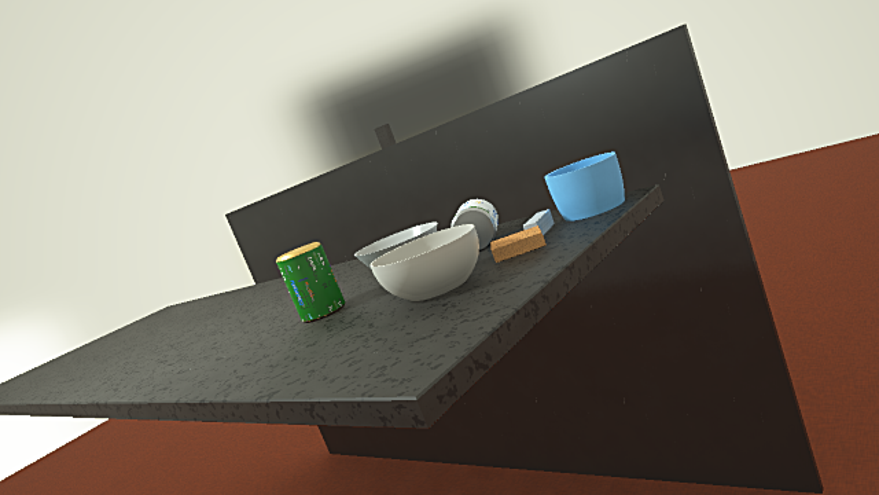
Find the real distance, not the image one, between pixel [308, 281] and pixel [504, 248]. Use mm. around 302mm
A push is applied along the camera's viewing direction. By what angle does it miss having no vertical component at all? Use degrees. around 9 degrees
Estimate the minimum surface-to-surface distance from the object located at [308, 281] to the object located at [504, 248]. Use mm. around 251mm
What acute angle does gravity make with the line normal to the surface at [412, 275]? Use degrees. around 77 degrees
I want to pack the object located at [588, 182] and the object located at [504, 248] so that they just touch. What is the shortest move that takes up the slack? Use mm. around 70mm
